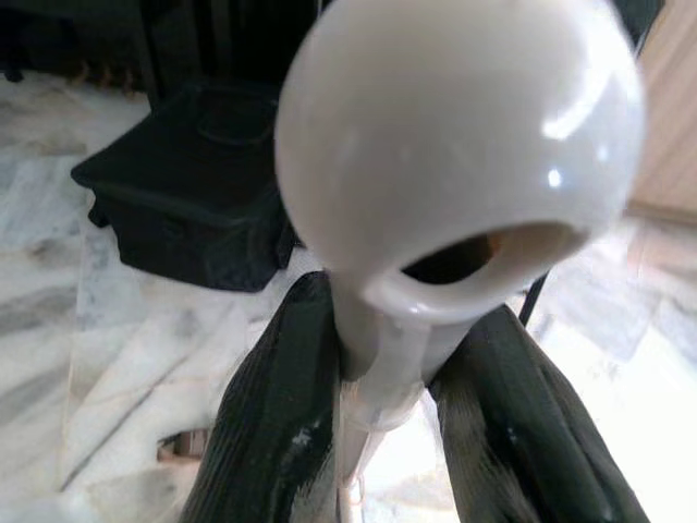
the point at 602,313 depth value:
1102 mm
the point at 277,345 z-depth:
66 mm
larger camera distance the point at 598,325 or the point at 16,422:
the point at 598,325
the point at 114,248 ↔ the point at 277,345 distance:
1111 mm
